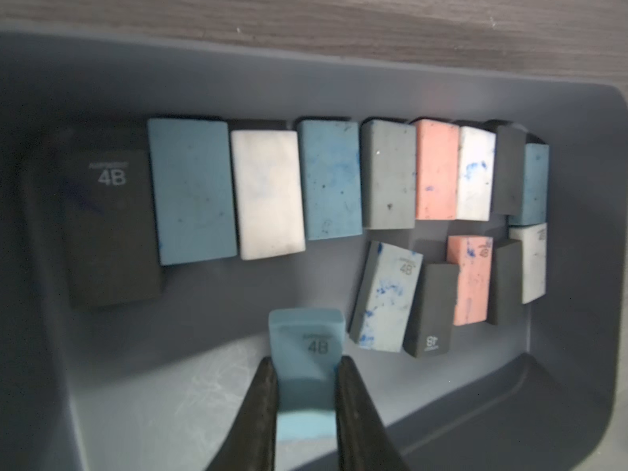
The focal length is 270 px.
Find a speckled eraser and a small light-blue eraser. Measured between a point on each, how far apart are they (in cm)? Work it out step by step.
Speckled eraser: at (391, 271), depth ≈ 12.2 cm
Small light-blue eraser: at (307, 332), depth ≈ 8.0 cm
Difference across the image ≈ 4.1 cm
Depth difference = 12.2 − 8.0 = 4.2 cm
Distance = √(difference across the image² + depth difference²) = √(4.1² + 4.2²) = 5.9 cm
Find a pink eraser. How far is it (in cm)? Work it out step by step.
Position in the image: (468, 251)
Edge pixels: (466, 323), (470, 236)
Apparent size = √((470 − 466)² + (323 − 236)²) = 87 px
Real size ≈ 4.5 cm
Depth = focal length × real size ÷ apparent size = 270 × 4.5 ÷ 87 = 14.0 cm
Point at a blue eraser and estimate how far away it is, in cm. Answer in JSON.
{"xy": [190, 155], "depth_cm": 8.8}
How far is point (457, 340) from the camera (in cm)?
16.0
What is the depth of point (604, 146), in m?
0.145
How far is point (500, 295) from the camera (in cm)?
15.3
